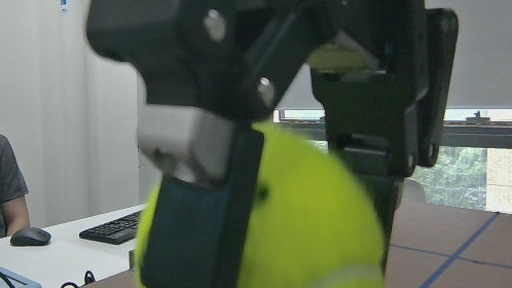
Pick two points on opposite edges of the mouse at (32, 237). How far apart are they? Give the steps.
Actual size: about 10.1 cm
Edge pixels: (11, 237), (50, 237)
Size in the image = 50 - 11 = 39 px
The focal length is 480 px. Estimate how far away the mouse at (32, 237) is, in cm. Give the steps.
Distance from the camera = focal length * actual size / size in the image = 480 * 10.1 / 39 = 124.3 cm
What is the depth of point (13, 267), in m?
1.091
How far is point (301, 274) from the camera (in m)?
0.116
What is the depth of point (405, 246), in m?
0.890
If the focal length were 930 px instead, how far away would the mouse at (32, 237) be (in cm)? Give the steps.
Distance from the camera = focal length * actual size / size in the image = 930 * 10.1 / 39 = 240.8 cm
